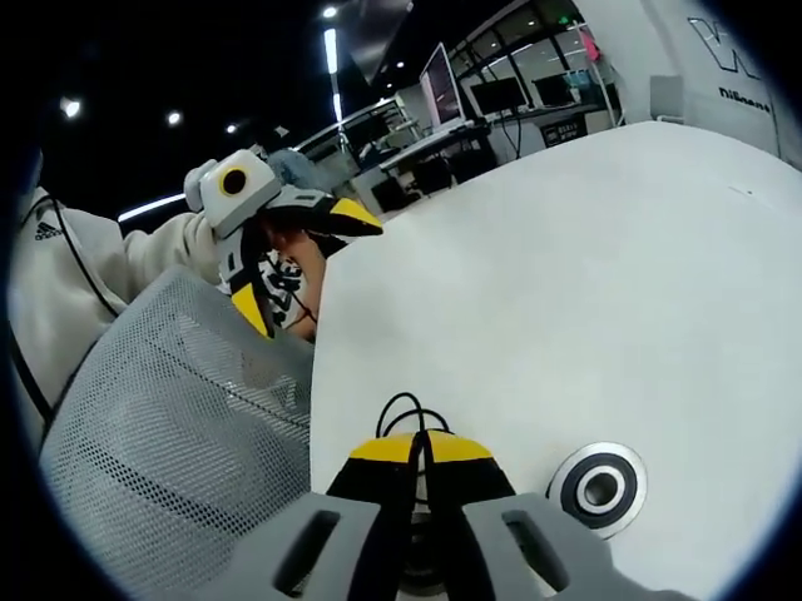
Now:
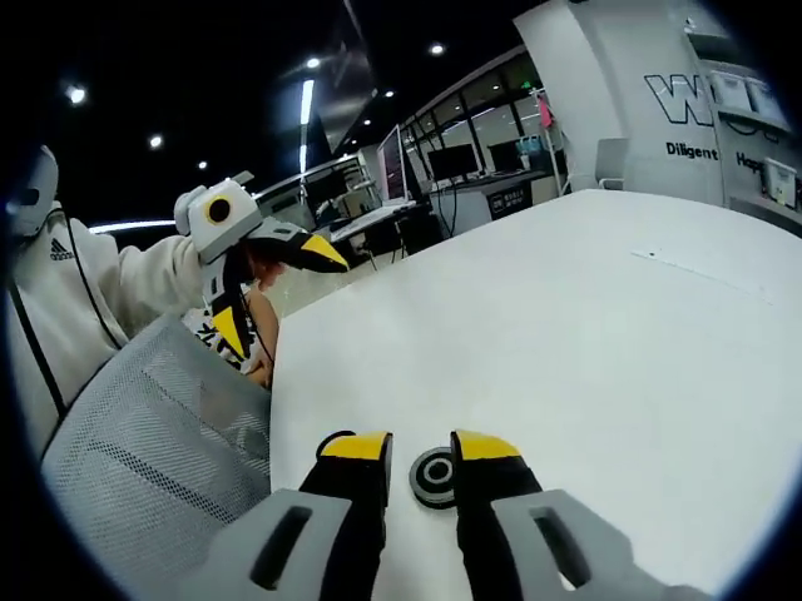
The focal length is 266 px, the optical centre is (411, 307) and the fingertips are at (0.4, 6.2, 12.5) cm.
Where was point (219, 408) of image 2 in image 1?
[254, 371]
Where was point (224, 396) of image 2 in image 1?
[258, 358]
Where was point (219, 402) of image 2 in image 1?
[253, 365]
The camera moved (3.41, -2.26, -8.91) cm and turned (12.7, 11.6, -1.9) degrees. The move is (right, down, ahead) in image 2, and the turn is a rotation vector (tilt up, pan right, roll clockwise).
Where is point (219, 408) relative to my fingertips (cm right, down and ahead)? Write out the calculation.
Same point in image 1: (254, 371)
Lens distortion: too large to triangulate
Estimated depth ≈ 23.2 cm
Right of the camera ≈ -22.2 cm
Down from the camera ≈ 11.7 cm
Offset = (right, down, depth) - fingertips = (-22.2, 11.7, 23.2) - (0.4, 6.2, 12.5) = (-22.6, 5.5, 10.7) cm
If I closed now, would that point be between the fingertips? no
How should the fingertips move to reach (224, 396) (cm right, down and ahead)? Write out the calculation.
Same point in image 1: (258, 358)
Lens distortion: too large to triangulate
Estimated depth ≈ 25.3 cm
Right of the camera ≈ -22.8 cm
Down from the camera ≈ 10.9 cm
Offset = (right, down, depth) - fingertips = (-22.8, 10.9, 25.3) - (0.4, 6.2, 12.5) = (-23.2, 4.7, 12.8) cm
If I closed now, would that point be between the fingertips? no
